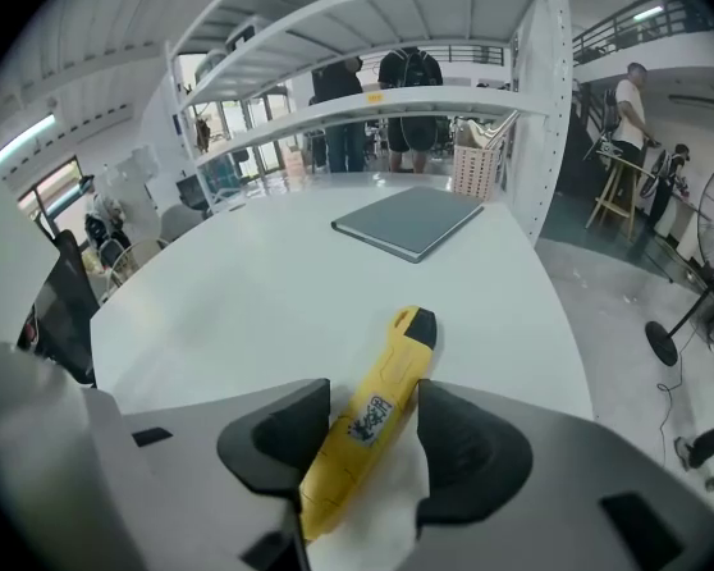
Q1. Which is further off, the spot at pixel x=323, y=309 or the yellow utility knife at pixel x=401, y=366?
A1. The spot at pixel x=323, y=309.

